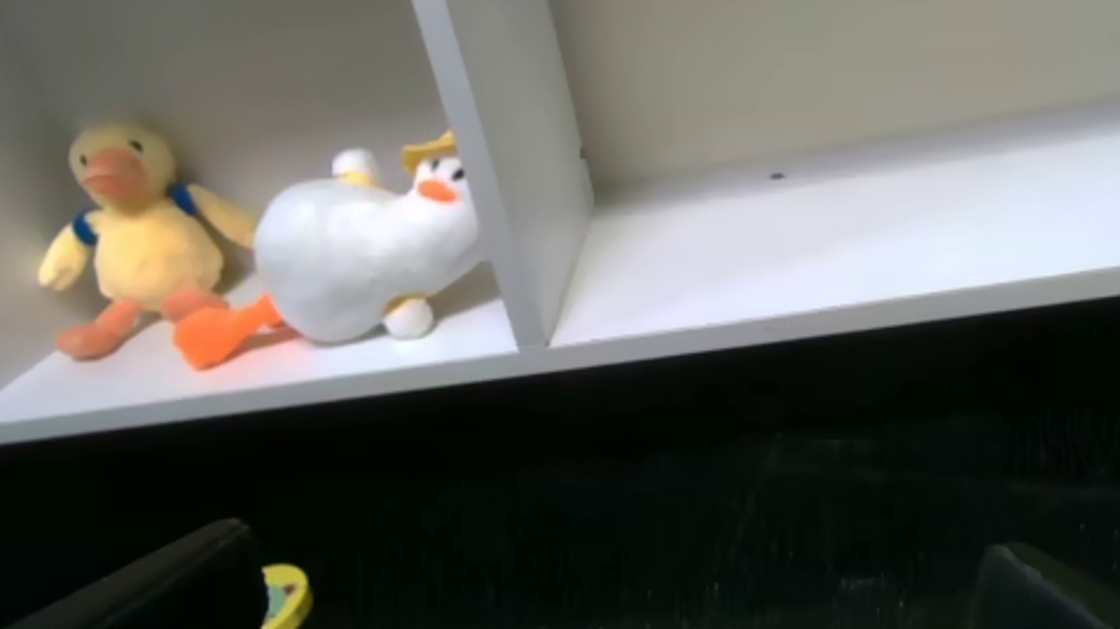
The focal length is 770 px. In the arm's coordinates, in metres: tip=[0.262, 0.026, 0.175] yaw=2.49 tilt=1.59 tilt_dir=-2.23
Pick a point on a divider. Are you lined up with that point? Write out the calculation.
Divider: pixel (478, 92)
Where the gripper would land if lowered straight down: below the image
Offset right in the image ≈ -0.053 m
Offset up in the image ≈ 0.207 m
Image right, in the arm's axes = (cos(yaw), sin(yaw)) = (cos(2.49), sin(2.49)) = (-0.795, 0.606)
Image up, in the arm's axes = (-sin(yaw), cos(yaw)) = (-0.606, -0.795)
Move = offset right × image right + offset up × image up = -0.053 × (-0.795, 0.606) + 0.207 × (-0.606, -0.795) = (-0.083, -0.197) m
Goal = tip + move = (0.262, 0.026) + (-0.083, -0.197) = (0.179, -0.171) m
Distance to move = √((-0.083)² + (-0.197)²) = 0.214 m
Lined up (within 0.02 m)? 0.214 ≥ 0.02, so no
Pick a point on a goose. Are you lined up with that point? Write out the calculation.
Goose: pixel (363, 253)
Where the gripper would land if lowered straight down: below the image
Offset right in the image ≈ -0.130 m
Offset up in the image ≈ 0.232 m
Image right, in the arm's axes = (cos(yaw), sin(yaw)) = (cos(2.49), sin(2.49)) = (-0.795, 0.606)
Image up, in the arm's axes = (-sin(yaw), cos(yaw)) = (-0.606, -0.795)
Move = offset right × image right + offset up × image up = -0.130 × (-0.795, 0.606) + 0.232 × (-0.606, -0.795) = (-0.037, -0.263) m
Goal = tip + move = (0.262, 0.026) + (-0.037, -0.263) = (0.225, -0.237) m
Distance to move = √((-0.037)² + (-0.263)²) = 0.266 m
Lined up (within 0.02 m)? 0.266 ≥ 0.02, so no
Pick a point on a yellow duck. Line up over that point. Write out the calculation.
Yellow duck: pixel (118, 218)
Where the gripper would land if lowered straight down: below the image
Offset right in the image ≈ -0.301 m
Offset up in the image ≈ 0.320 m
Image right, in the arm's axes = (cos(yaw), sin(yaw)) = (cos(2.49), sin(2.49)) = (-0.795, 0.606)
Image up, in the arm's axes = (-sin(yaw), cos(yaw)) = (-0.606, -0.795)
Move = offset right × image right + offset up × image up = -0.301 × (-0.795, 0.606) + 0.320 × (-0.606, -0.795) = (0.045, -0.437) m
Goal = tip + move = (0.262, 0.026) + (0.045, -0.437) = (0.307, -0.411) m
Distance to move = √(0.045² + (-0.437)²) = 0.439 m
Lined up before the move (within 0.02 m)? 0.439 ≥ 0.02, so no
